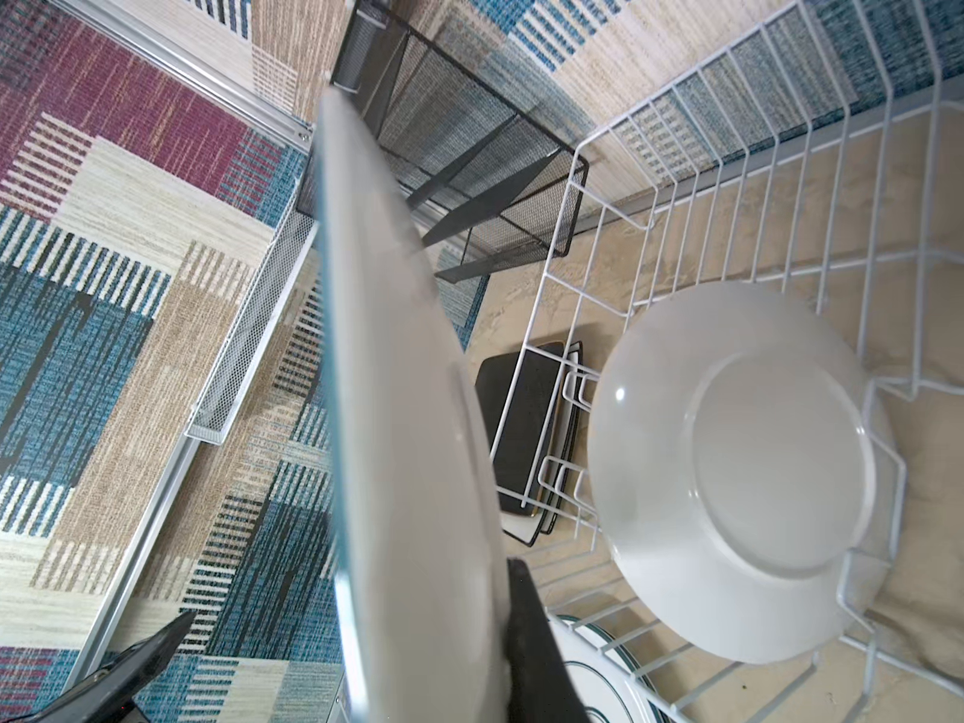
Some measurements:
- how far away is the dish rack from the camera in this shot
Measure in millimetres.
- 463 mm
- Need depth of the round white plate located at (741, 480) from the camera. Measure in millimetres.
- 205 mm
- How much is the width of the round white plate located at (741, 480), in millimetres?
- 154 mm
